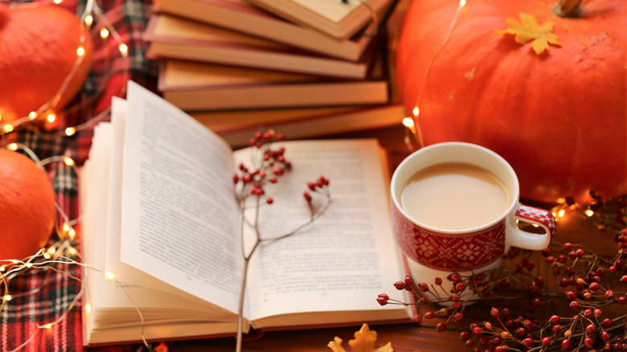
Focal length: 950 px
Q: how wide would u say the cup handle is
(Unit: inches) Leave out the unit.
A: 1
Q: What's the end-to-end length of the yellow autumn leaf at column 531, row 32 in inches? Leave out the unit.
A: 2
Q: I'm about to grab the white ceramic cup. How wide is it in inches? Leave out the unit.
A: 4
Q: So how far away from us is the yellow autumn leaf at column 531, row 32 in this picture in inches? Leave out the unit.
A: 27
